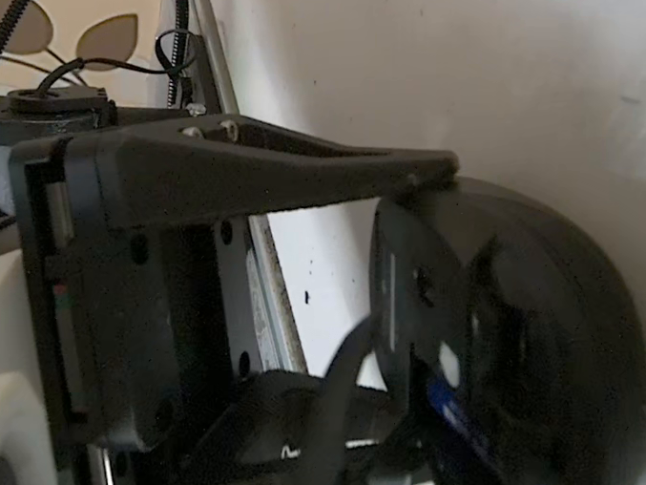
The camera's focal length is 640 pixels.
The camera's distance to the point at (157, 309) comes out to 6.2 inches.
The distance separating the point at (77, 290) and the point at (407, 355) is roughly 2.9 inches.
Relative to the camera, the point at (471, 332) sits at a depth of 4.8 inches.
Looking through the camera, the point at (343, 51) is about 8.9 inches away.
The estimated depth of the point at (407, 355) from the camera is 5.7 inches.
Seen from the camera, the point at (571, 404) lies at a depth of 4.2 inches.
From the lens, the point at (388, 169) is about 5.5 inches away.
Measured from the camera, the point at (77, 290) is 5.5 inches away.
